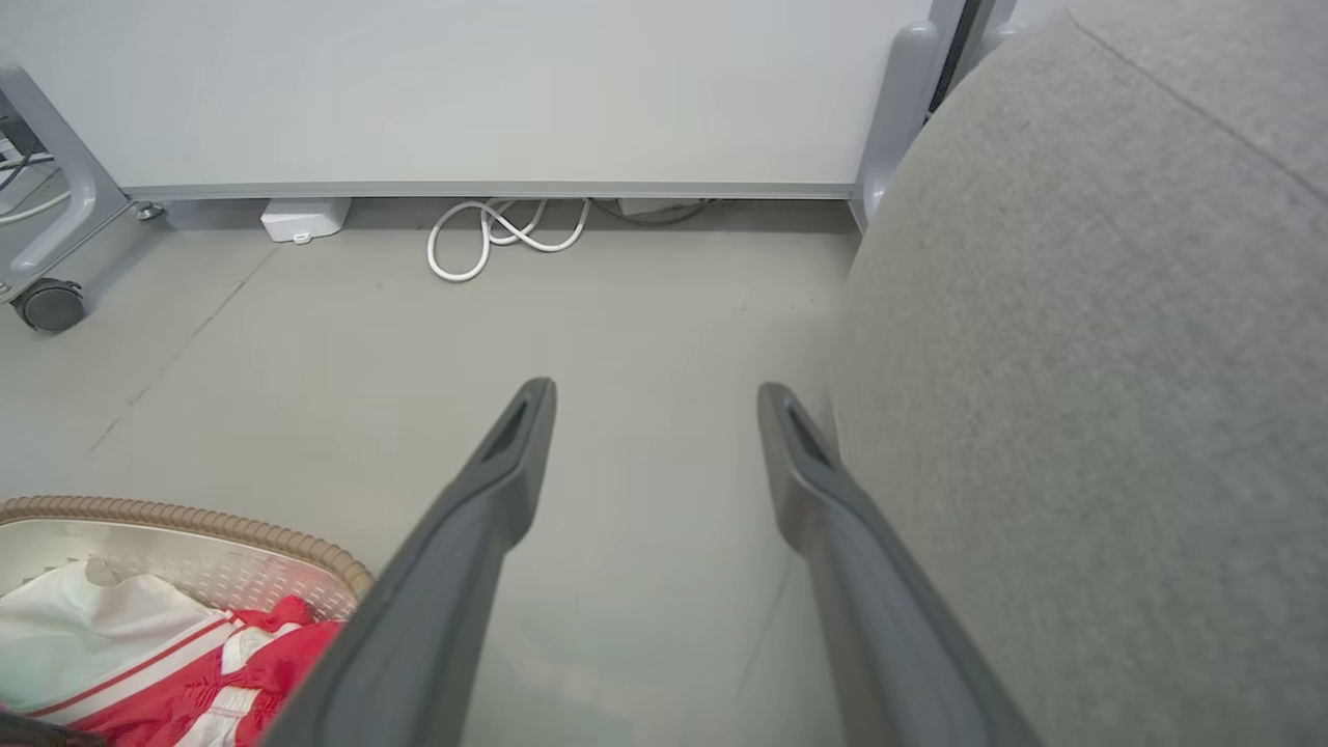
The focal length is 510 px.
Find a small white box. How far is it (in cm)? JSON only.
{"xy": [301, 218], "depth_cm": 64.6}
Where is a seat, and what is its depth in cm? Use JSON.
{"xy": [1089, 362], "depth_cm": 12.5}
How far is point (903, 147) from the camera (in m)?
0.528
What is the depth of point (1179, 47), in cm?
14.0
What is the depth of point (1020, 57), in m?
0.194
